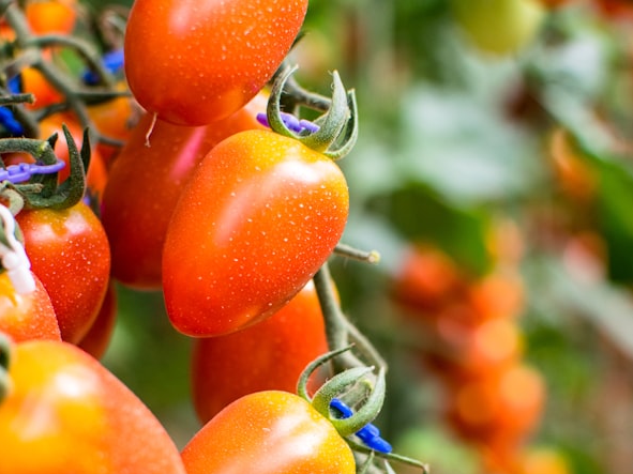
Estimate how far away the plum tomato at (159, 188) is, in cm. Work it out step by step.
Edge pixels: (264, 90), (139, 289)
Physical size ≈ 4.2 cm
Size in pixels = √((264 − 139)² + (289 − 90)²) = 235 px
Focal length ≈ 2620 px
Distance from the camera = focal length × physical size ÷ size in pixels = 2620 × 4.2 ÷ 235 = 46.8 cm
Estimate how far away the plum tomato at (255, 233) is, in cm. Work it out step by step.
Edge pixels: (246, 130), (246, 327)
Physical size ≈ 3.3 cm
Size in pixels = 327 − 130 = 197 px
Distance from the camera = focal length × physical size ÷ size in pixels = 2620 × 3.3 ÷ 197 = 43.9 cm
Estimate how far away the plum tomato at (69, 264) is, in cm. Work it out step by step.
Edge pixels: (33, 209), (78, 343)
Physical size ≈ 2.4 cm
Size in pixels = √((78 − 33)² + (343 − 209)²) = 141 px
Distance from the camera = focal length × physical size ÷ size in pixels = 2620 × 2.4 ÷ 141 = 44.6 cm
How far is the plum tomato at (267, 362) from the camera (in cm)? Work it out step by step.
Edge pixels: (191, 394), (324, 326)
Physical size ≈ 2.7 cm
Size in pixels = √((324 − 191)² + (394 − 326)²) = 149 px
Distance from the camera = focal length × physical size ÷ size in pixels = 2620 × 2.7 ÷ 149 = 47.5 cm
